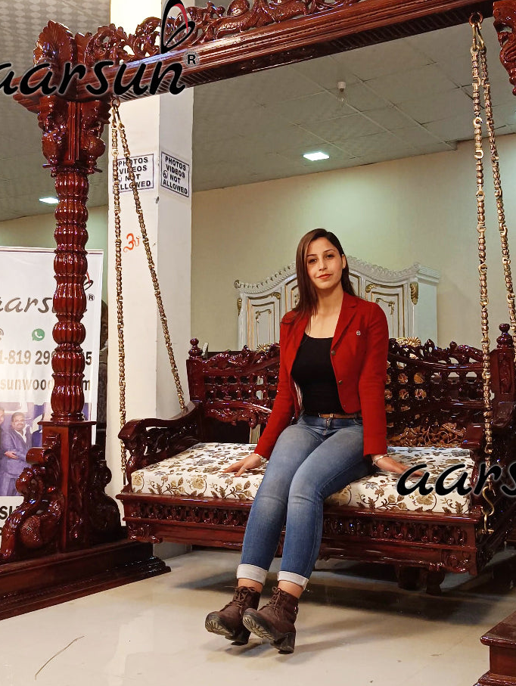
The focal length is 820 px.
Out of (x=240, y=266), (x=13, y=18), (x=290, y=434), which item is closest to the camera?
(x=290, y=434)

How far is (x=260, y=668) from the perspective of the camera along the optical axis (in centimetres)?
255

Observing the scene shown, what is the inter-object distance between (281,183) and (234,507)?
20.7ft

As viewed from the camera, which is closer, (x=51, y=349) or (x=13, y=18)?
(x=51, y=349)

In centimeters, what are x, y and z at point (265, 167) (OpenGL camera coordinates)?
(8, 187, -869)

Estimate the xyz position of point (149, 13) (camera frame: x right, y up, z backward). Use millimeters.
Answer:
(-600, 1817, -4485)

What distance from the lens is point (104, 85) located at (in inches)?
144

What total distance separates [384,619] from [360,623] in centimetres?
12

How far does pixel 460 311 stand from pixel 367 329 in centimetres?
497

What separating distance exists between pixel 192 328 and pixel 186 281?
5.06 metres

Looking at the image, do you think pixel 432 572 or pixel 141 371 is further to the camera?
pixel 141 371

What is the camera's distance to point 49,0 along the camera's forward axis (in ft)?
16.7

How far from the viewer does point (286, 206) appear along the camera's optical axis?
9.10 metres

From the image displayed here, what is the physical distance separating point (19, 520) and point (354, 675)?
1.61 metres

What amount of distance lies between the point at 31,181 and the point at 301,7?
6573mm

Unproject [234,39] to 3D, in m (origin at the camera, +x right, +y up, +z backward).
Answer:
(-0.09, 1.22, -3.27)

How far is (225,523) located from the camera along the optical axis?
345 cm

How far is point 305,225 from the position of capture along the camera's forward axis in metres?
8.98

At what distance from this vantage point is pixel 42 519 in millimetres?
3505

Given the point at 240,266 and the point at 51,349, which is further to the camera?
the point at 240,266

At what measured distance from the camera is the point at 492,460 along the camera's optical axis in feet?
10.1

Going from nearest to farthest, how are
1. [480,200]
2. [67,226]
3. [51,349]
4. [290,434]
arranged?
[480,200] → [290,434] → [67,226] → [51,349]

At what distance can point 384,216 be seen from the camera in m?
8.47
